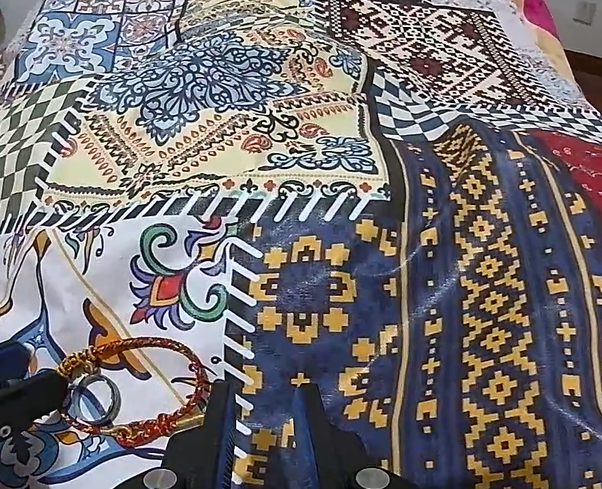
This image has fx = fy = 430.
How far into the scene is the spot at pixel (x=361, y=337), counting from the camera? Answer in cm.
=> 15.8
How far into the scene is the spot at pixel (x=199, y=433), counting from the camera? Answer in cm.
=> 9.1
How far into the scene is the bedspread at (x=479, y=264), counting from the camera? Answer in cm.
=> 15.8
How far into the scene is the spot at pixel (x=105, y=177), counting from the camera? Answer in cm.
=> 20.0
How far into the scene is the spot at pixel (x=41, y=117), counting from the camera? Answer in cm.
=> 22.7
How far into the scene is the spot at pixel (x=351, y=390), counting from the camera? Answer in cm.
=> 15.2
